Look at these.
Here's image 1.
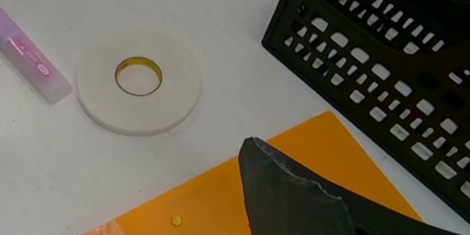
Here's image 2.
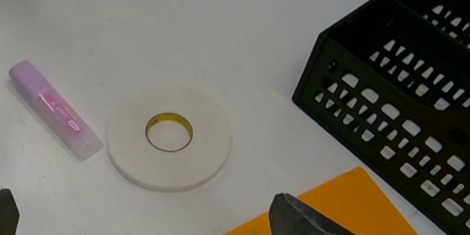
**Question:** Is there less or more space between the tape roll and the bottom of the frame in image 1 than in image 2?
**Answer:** more

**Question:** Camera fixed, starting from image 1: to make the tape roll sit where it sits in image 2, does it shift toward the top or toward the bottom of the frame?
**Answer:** toward the bottom

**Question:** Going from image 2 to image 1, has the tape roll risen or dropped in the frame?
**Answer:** risen

